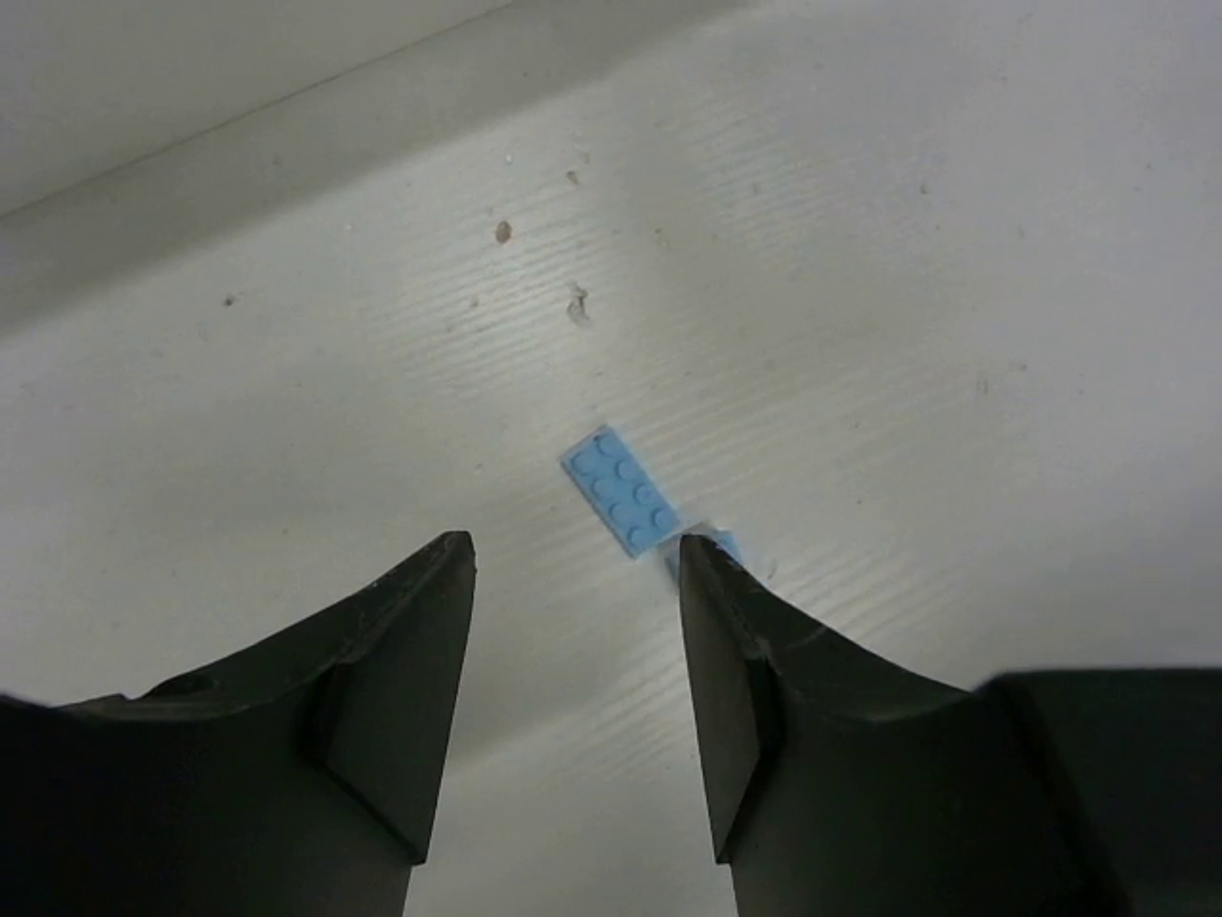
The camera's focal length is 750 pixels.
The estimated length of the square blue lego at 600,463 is 3 centimeters.
